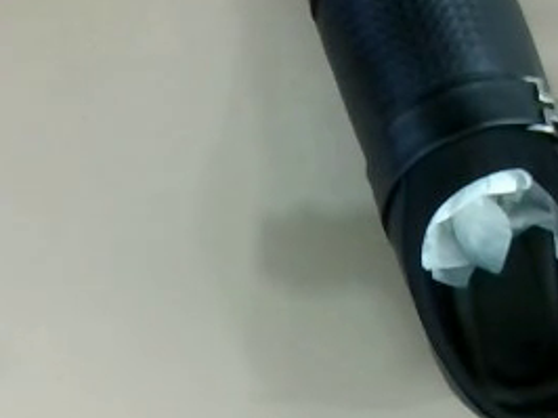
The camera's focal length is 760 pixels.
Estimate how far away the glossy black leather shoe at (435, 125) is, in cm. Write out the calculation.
True span ≈ 7.6 cm
Opposite edges: (363, 150), (548, 87)
Span in pixels = √((548 - 363)² + (150 - 87)²) = 195 px
Distance = focal length · true span / span in pixels = 760 · 7.6 / 195 = 29.6 cm
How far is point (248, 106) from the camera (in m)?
0.353
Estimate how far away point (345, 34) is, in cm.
30.2
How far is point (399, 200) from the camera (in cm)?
27.7
